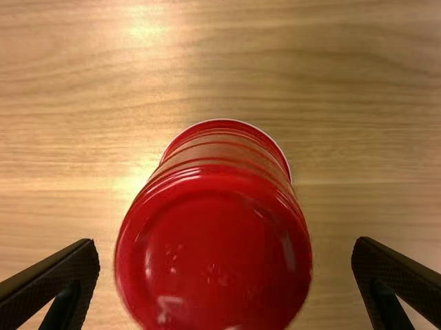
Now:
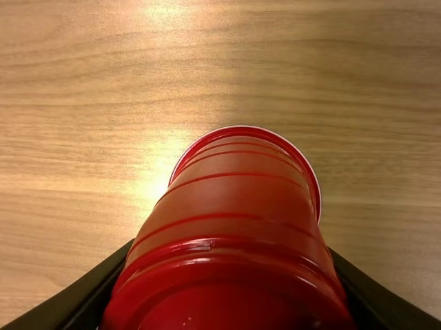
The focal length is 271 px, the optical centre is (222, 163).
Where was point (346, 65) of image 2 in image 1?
[297, 69]
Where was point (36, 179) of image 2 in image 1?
[34, 180]
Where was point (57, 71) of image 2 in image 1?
[54, 84]
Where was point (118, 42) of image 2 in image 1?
[107, 57]
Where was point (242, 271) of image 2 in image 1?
moved
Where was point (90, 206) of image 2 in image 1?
[85, 202]
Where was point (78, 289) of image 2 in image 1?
on the gripper
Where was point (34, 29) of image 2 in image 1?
[33, 48]
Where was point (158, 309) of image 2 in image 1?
moved
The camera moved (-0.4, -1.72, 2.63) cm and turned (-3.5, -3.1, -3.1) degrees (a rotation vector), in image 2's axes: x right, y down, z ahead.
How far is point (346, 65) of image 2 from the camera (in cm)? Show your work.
Same point in image 1: (297, 69)
Lens distortion: small
Without the rotation = (297, 69) rotated by (3.5, 3.1, 3.1) degrees = (321, 53)
Disparity in x = 321 − 346 = -25 px
Pixels from centre = 321 − 222 = 99 px
Depth = (focal length × move right − pixels from centre × move ahead) ÷ disparity = (271 × (-0.4) − 99 × 2.63) ÷ (-25) = (-108.4 − 260.37) ÷ (-25) = -368.77 ÷ (-25) = 14.8 cm
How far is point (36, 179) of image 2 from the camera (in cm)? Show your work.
Same point in image 1: (34, 180)
Lens distortion: small
Without the rotation = (34, 180) rotated by (3.5, 3.1, 3.1) degrees = (55, 154)
Disparity in y = 154 − 179 = -25 px
Pixels from centre = 154 − 163 = -9 px
Depth = (focal length × move down − pixels from centre × move ahead) ÷ disparity = (271 × (-1.72) − (-9) × 2.63) ÷ (-25) = (-466.12 − (-23.67)) ÷ (-25) = -442.45 ÷ (-25) = 17.7 cm
